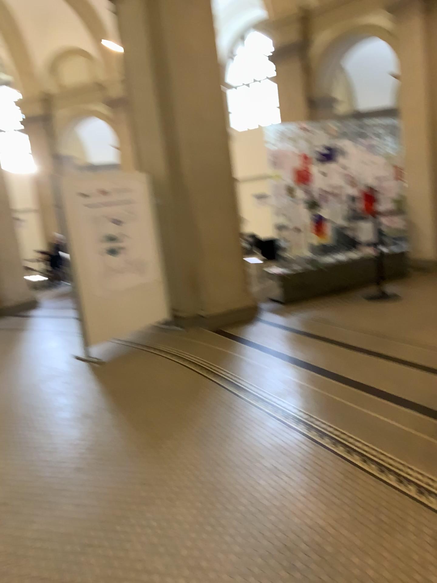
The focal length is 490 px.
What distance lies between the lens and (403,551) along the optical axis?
1962 millimetres

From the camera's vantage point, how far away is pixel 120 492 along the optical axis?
263 centimetres

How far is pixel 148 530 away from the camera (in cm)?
229

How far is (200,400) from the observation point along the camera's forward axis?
12.2ft

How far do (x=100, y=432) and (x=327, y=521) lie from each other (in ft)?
5.84

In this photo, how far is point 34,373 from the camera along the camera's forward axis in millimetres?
4914

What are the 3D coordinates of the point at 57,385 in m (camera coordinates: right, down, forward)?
(-1.50, 0.88, 4.49)

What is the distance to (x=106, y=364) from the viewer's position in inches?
194

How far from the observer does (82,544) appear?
2.25 m

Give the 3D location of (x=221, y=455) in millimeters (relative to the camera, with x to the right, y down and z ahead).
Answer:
(8, 975, 2869)

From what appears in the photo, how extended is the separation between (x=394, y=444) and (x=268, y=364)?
5.43ft

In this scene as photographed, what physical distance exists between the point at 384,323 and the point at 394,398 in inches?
68.7

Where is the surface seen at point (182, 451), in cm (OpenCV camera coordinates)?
(-23, 99, 298)

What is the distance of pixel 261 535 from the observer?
2.15m

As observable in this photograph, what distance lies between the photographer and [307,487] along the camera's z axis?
245 cm

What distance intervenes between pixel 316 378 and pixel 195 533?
190 centimetres

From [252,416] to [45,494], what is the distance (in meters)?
1.38
